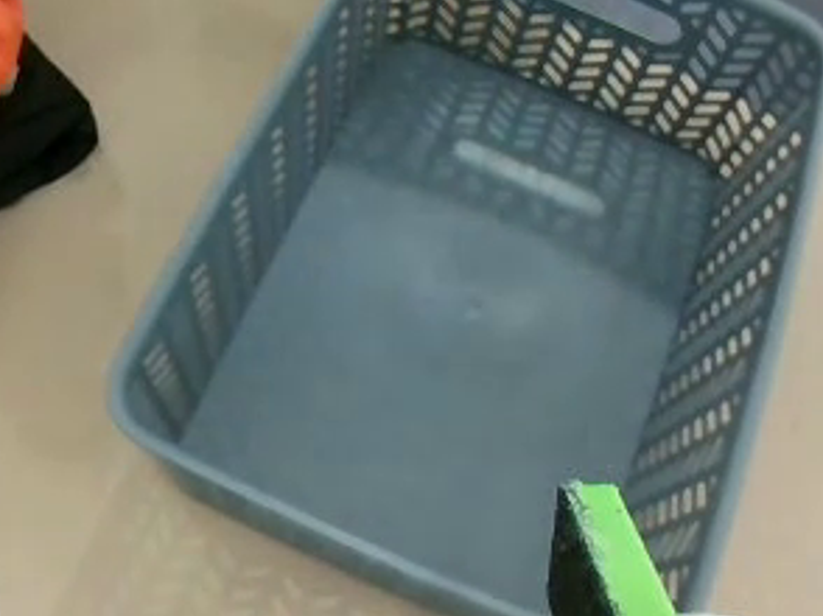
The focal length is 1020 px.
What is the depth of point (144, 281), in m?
0.50
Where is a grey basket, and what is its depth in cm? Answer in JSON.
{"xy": [485, 267], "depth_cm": 50.4}
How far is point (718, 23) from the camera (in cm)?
45.2
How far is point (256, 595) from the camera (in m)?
0.44
